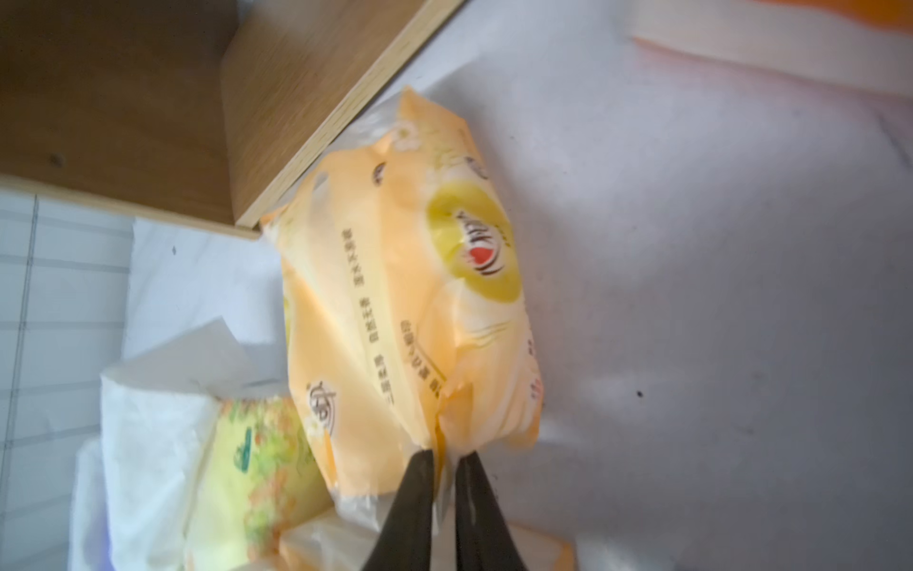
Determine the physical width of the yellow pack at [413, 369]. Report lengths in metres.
Maybe 0.09 metres.
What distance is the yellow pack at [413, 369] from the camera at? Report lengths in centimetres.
It's 9 centimetres away.
